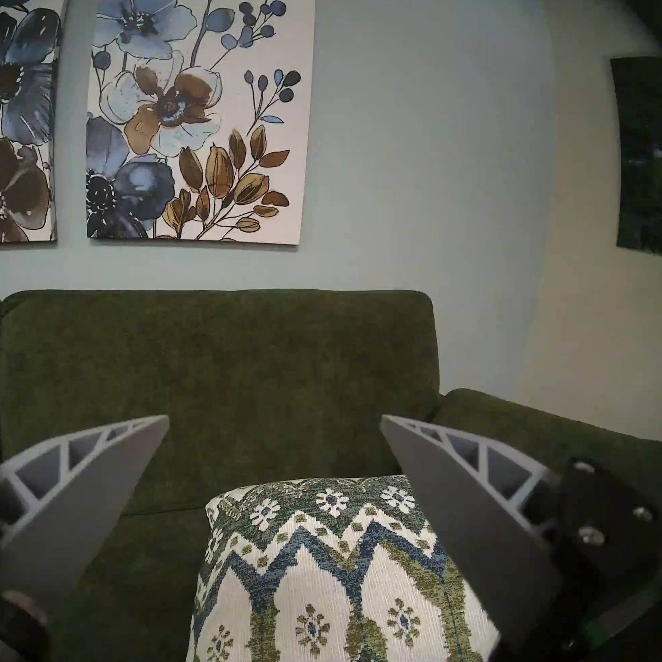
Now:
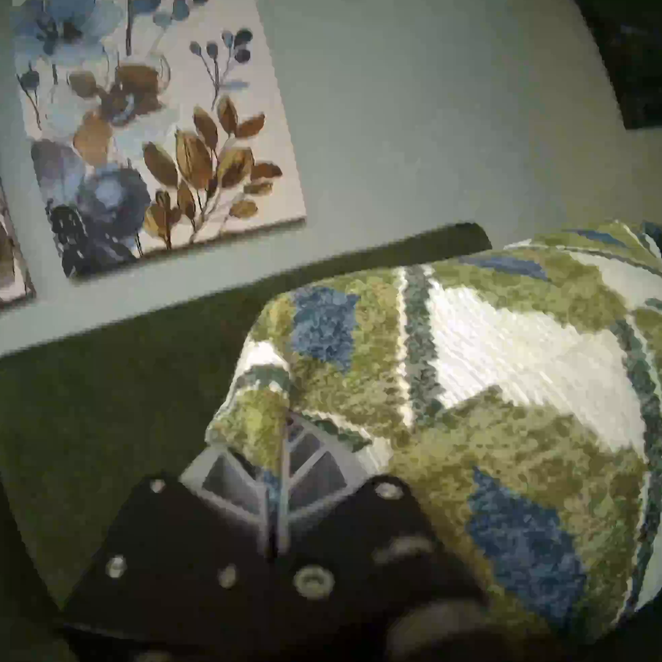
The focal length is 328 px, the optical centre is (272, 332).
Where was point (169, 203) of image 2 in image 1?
[189, 202]
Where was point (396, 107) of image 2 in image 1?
[405, 173]
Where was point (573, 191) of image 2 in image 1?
[549, 286]
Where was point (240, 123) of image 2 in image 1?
[266, 153]
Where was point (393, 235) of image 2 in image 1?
[367, 280]
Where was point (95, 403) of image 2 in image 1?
[88, 348]
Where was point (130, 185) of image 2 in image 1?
[161, 178]
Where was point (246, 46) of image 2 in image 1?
[292, 87]
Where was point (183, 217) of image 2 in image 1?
[197, 217]
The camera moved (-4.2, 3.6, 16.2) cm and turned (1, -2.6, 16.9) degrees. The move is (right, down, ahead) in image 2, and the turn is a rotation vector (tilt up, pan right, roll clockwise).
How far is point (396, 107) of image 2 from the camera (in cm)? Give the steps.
Same point in image 1: (405, 173)
Lens distortion: too large to triangulate
Depth ≈ 89.3 cm
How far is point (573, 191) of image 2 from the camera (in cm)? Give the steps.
Same point in image 1: (549, 286)
Lens distortion: too large to triangulate
Depth ≈ 112.3 cm
